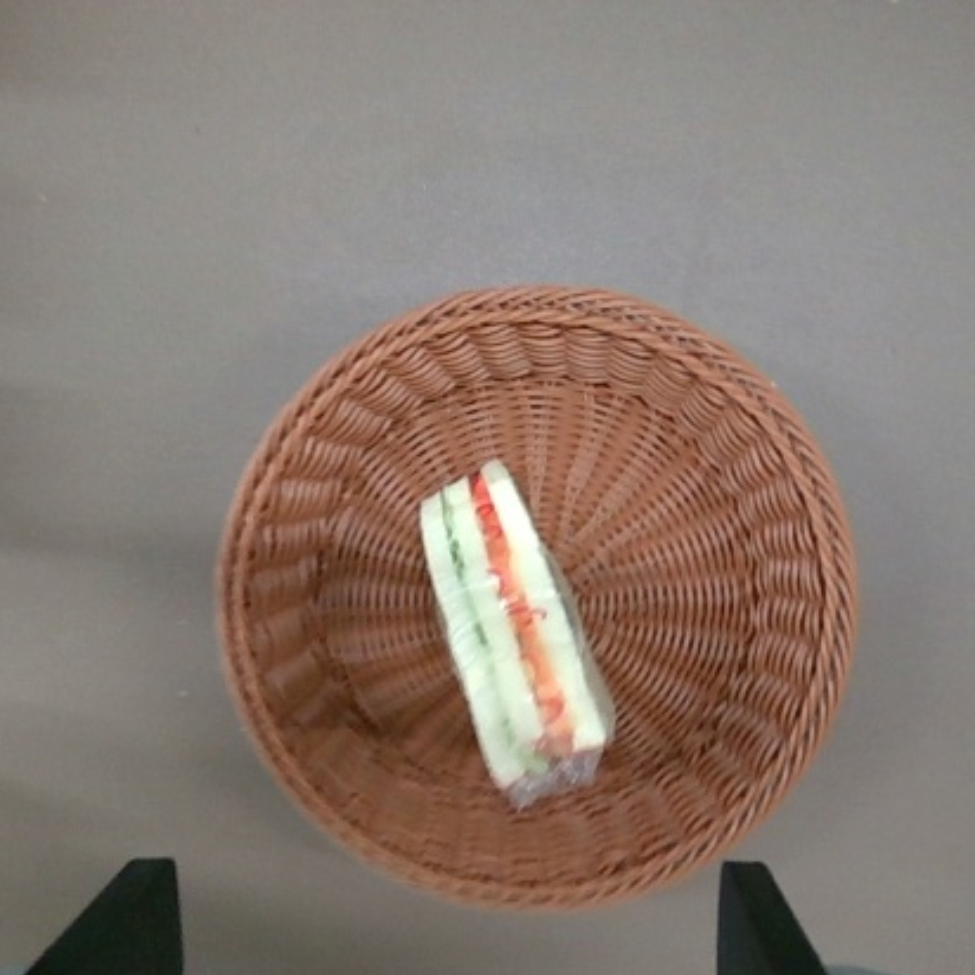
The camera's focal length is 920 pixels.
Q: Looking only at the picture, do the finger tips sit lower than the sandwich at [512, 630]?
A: yes
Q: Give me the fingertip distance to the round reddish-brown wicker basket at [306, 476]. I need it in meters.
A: about 0.295 m
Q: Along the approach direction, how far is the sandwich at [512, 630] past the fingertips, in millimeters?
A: about 214 mm
